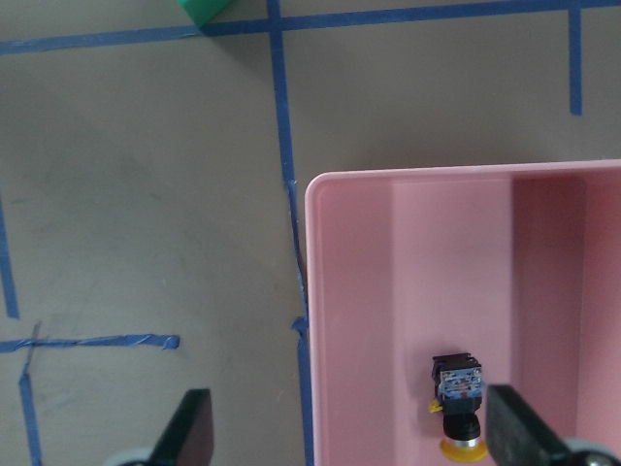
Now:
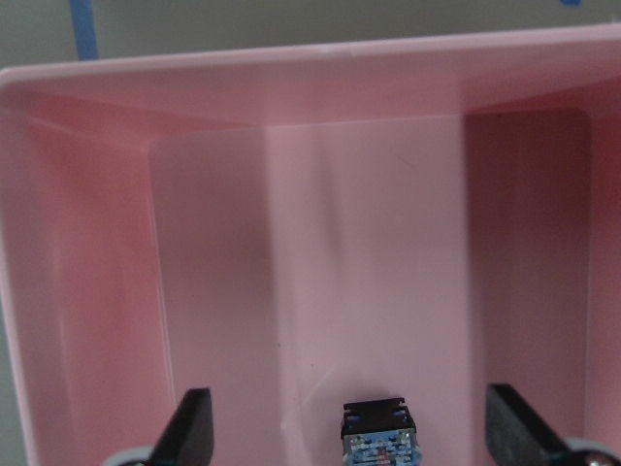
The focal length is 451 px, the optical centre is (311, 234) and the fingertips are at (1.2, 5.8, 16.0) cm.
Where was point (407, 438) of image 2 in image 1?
[477, 373]
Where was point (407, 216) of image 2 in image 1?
[475, 240]
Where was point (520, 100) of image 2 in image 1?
[547, 174]
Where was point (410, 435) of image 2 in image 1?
[479, 372]
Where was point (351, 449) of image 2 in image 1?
[444, 380]
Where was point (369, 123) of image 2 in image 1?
[454, 183]
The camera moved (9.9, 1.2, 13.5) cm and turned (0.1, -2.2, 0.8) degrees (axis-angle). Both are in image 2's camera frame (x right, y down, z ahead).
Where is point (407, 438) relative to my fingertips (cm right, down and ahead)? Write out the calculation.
Same point in image 1: (477, 373)
Lens distortion: small
Corrected for the turn = (477, 373) rotated by (-0.1, 2.2, -0.8) degrees = (499, 373)
Parallax in x = 499 - 407 = 92 px
Pixels from centre = 499 - 311 = 188 px
Depth = (focal length * move right - pixels from centre * move ahead) / parallax = (451 * 9.9 - 188 * 13.5) / 92 = (4464.9 - 2538) / 92 = 1926.9 / 92 = 20.9 cm
Right of the camera = (x - centre x) * depth / focal length = (407 - 311) * 20.9 / 451 = 4.4 cm
Down from the camera = (y - centre y) * depth / focal length = (438 - 234) * 20.9 / 451 = 9.5 cm
Offset = (right, down, depth) - fingertips = (4.4, 9.5, 20.9) - (1.2, 5.8, 16.0) = (3.2, 3.7, 4.9) cm
Is that point where the fingertips would close? no
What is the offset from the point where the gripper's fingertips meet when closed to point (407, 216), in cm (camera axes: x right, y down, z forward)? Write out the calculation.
Same point in image 1: (475, 240)
Lens distortion: small
Corrected for the turn = (475, 240) rotated by (-0.1, 2.2, -0.8) degrees = (495, 238)
Parallax in x = 495 - 407 = 88 px
Pixels from centre = 495 - 311 = 184 px
Depth = (focal length * move right - pixels from centre * move ahead) / parallax = (451 * 9.9 - 184 * 13.5) / 88 = (4464.9 - 2484) / 88 = 1980.9 / 88 = 22.5 cm
Right of the camera = (x - centre x) * depth / focal length = (407 - 311) * 22.5 / 451 = 4.8 cm
Down from the camera = (y - centre y) * depth / focal length = (216 - 234) * 22.5 / 451 = -0.9 cm
Offset = (right, down, depth) - fingertips = (4.8, -0.9, 22.5) - (1.2, 5.8, 16.0) = (3.6, -6.7, 6.5) cm
Is that point where the fingertips would close? no
